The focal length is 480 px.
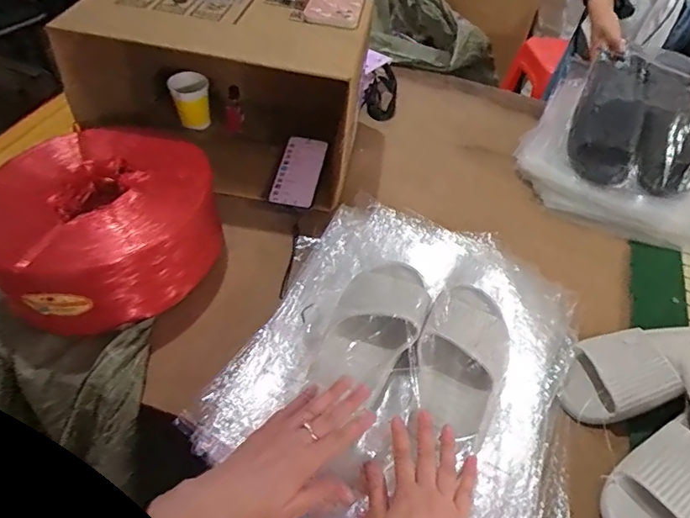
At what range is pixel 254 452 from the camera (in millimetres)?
449

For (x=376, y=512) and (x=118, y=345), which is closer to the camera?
(x=376, y=512)

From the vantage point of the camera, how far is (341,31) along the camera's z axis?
732mm

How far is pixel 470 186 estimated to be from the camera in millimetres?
886

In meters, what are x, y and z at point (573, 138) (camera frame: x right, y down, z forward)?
(0.444, -0.234, 0.898)

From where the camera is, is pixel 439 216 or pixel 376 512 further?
pixel 439 216

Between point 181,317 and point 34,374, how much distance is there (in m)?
0.173

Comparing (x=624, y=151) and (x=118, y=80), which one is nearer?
(x=118, y=80)

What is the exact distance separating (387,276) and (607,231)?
44.7 cm

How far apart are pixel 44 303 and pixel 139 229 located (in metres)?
0.131

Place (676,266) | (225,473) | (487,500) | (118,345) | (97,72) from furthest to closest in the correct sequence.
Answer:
(676,266) > (97,72) > (118,345) > (487,500) > (225,473)

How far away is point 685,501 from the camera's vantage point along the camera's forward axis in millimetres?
485

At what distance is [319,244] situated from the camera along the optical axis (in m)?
0.705

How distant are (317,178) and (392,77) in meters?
0.403

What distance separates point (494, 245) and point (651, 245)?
306 millimetres

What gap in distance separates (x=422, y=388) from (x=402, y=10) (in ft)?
3.984

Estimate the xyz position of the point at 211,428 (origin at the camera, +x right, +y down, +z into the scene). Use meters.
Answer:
(-0.146, 0.186, 0.532)

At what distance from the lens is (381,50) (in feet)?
3.791

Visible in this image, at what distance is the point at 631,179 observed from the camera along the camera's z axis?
0.854 m

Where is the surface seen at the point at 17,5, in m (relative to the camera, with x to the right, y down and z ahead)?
(-1.037, -0.805, 1.571)

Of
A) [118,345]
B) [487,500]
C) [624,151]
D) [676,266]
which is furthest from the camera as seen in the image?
[624,151]

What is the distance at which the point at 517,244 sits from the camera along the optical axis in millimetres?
787

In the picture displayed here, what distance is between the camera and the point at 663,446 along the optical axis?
20.48 inches
